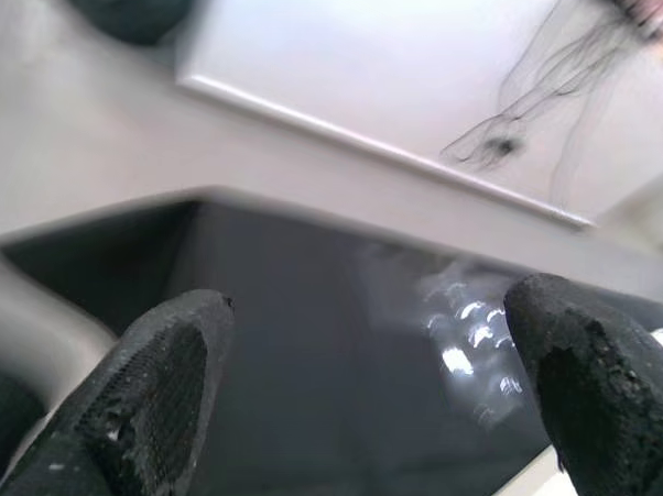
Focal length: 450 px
| measured depth of the point at (x=651, y=428) | 5.9 centimeters |
| measured depth of the point at (x=189, y=340) | 7.8 centimeters |
| measured depth of the point at (x=589, y=405) | 6.8 centimeters |
